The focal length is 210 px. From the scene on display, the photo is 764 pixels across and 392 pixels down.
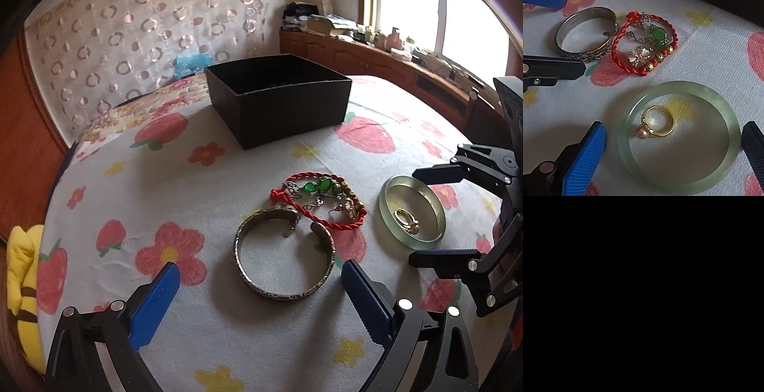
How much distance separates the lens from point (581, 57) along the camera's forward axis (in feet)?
0.517

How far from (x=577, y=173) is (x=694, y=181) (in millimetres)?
61

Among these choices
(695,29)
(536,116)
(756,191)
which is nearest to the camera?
(756,191)

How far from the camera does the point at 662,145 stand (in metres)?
0.120

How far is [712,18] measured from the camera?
0.171m

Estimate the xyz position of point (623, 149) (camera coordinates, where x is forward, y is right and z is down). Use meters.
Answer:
(0.119, -0.012, 0.030)

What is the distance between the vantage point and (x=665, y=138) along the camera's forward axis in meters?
0.121

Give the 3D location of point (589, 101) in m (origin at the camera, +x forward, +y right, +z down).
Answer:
(0.141, -0.037, 0.003)

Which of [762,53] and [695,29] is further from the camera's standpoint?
[695,29]

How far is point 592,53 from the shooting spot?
15.6 cm

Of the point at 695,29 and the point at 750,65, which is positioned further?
the point at 695,29

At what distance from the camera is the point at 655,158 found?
0.380ft

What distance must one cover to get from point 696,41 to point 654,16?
4.6 centimetres

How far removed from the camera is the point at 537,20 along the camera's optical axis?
0.202m

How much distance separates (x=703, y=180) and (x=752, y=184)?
0.030 meters

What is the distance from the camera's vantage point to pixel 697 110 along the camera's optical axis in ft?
0.418

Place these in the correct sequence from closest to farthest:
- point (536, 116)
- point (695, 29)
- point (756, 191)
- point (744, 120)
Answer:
point (756, 191), point (744, 120), point (536, 116), point (695, 29)

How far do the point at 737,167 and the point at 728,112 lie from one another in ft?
0.117

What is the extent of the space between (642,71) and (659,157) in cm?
6.0

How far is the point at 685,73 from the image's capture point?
14.3 cm

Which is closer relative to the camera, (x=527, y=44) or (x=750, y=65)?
(x=750, y=65)

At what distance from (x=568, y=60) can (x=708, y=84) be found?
9.8 centimetres

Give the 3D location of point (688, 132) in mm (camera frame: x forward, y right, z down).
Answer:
(121, 26, 21)
